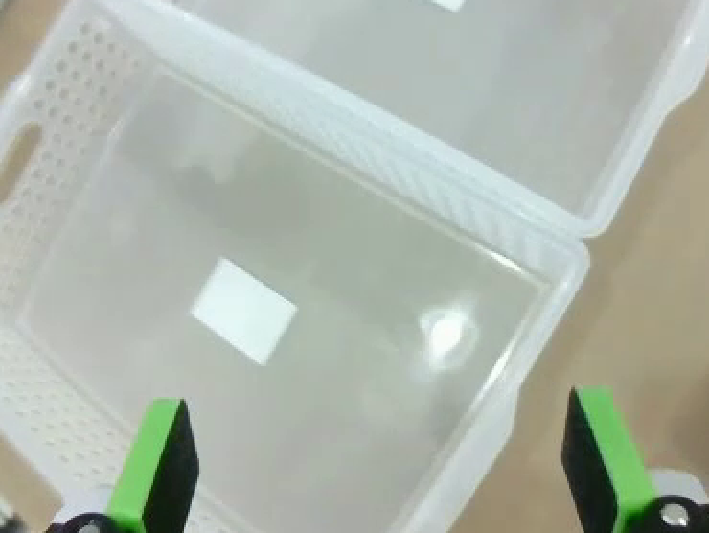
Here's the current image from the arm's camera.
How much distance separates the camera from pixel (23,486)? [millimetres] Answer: 385 mm
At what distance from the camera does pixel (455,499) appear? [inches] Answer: 9.5 in
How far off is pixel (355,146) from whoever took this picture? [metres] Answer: 0.304 m
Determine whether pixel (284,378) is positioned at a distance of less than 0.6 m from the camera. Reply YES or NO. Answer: YES
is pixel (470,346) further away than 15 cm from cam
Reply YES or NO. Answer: YES
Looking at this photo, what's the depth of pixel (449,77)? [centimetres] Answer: 33.7 cm
